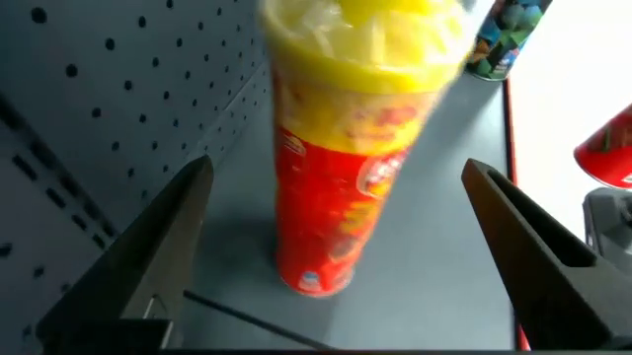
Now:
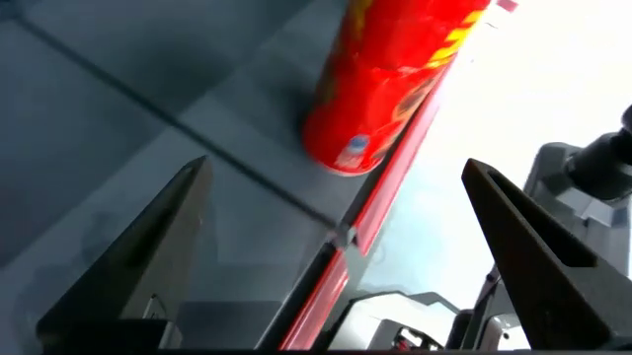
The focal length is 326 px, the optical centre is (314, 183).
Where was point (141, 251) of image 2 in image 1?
on the gripper
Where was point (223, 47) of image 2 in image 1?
hidden
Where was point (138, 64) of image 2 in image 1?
[264, 288]
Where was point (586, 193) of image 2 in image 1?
out of view
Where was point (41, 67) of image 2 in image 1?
[184, 325]
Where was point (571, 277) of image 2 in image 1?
on the gripper
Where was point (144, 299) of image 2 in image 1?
on the gripper
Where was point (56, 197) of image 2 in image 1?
out of view
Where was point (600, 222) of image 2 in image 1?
out of view
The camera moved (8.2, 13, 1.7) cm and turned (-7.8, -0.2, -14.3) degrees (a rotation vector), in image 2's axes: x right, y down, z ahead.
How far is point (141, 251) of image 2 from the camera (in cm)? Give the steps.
Same point in image 1: it moves with the camera, so can't triangulate
Depth ≈ 8.4 cm
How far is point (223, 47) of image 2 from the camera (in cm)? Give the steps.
Same point in image 1: hidden, so can't triangulate
Depth ≈ 27.7 cm
